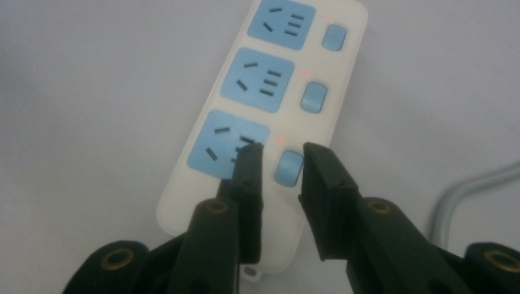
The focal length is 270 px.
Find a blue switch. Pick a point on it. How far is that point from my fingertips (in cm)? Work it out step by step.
Where the fingertips would meet: at (280, 162), depth ~ 11.2 cm
Blue switch: at (291, 159), depth ~ 13.5 cm
Forward = object depth - fingertip depth = 13.5 - 11.2 = 2.3 cm
Right of the fingertips ~ 0.7 cm
Down from the fingertips ~ 0.0 cm
Straight-line distance = sqrt(forward**2 + right**2 + down**2) = sqrt(2.3**2 + 0.7**2 + 0.0**2) = 2.4 cm
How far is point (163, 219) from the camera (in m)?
0.13
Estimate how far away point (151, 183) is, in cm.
16.3
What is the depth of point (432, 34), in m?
0.19
